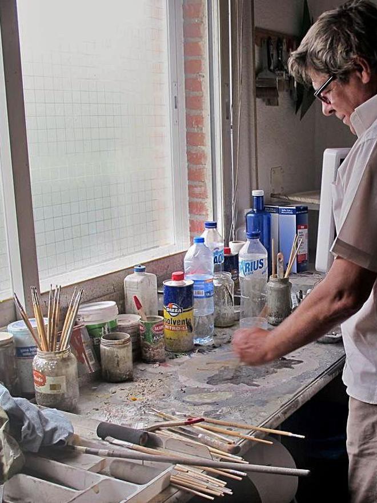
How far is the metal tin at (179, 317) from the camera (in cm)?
191.0
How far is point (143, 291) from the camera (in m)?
2.043
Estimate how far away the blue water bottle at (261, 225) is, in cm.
269.9
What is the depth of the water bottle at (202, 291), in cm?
202.3
